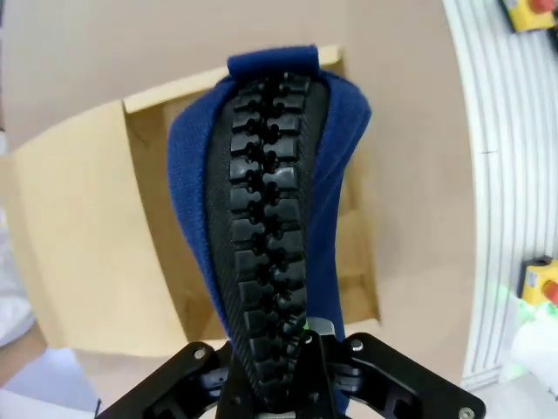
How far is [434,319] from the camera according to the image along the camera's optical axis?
1.153ft

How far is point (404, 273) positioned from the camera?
13.34 inches

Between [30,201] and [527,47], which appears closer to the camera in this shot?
[30,201]

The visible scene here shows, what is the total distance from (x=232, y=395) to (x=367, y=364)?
0.143 feet

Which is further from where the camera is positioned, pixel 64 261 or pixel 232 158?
pixel 64 261

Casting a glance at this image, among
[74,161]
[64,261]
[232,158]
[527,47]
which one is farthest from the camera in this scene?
[527,47]

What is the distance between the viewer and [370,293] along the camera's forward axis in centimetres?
29.3

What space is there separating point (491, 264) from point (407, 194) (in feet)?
1.005

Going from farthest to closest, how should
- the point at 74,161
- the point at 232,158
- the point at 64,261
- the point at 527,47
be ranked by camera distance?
the point at 527,47 > the point at 64,261 > the point at 74,161 > the point at 232,158

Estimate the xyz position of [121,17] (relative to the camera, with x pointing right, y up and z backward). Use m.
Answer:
(-0.182, 0.228, -0.282)

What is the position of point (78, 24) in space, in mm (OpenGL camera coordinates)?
(-248, 236, -282)

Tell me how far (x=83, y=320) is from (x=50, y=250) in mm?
83

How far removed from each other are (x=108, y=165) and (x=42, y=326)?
22.9 centimetres

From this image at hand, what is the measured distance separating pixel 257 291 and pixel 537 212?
60.8 centimetres

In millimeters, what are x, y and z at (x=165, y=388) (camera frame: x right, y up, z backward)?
(-36, -55, -85)

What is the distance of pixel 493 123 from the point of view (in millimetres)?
415

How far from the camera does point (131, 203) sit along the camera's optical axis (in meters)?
0.243

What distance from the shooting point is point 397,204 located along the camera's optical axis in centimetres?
32.1

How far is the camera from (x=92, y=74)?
298 millimetres

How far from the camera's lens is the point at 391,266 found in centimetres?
33.8

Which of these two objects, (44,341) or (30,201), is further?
(44,341)

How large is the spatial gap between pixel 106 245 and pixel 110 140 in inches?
3.70

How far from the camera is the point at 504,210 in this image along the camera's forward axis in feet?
1.467
